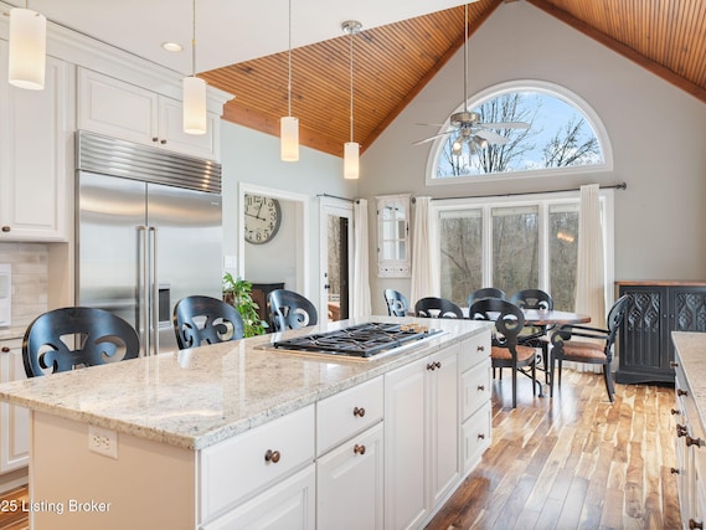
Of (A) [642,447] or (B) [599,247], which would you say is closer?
(A) [642,447]

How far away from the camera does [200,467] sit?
3.57ft

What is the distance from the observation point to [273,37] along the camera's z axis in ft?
10.8

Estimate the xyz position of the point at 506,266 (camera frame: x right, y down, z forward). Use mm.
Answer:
(1958, 16, 6305)

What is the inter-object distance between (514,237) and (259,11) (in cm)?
435

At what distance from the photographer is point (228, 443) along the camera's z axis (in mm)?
1155

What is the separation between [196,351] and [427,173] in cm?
513

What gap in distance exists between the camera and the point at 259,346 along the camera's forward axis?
2170 millimetres

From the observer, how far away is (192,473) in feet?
3.57

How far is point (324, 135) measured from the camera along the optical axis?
21.1ft

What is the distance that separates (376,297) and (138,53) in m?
4.56

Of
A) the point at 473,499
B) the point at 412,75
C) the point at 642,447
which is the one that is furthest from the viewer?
the point at 412,75

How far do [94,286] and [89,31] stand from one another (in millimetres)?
1560

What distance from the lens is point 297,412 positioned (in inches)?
54.3

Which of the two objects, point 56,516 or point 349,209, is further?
point 349,209

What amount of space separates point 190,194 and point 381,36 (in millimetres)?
2868

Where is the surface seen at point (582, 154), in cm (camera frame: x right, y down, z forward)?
(271, -131, 583)

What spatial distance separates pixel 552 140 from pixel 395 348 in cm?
495

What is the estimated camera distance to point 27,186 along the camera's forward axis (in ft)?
9.69

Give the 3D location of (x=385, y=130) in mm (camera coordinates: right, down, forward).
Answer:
(454, -1874, 6985)

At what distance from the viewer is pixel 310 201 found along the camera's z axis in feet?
20.6

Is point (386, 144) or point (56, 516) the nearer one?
point (56, 516)

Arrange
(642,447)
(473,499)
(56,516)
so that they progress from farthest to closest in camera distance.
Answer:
(642,447) > (473,499) > (56,516)
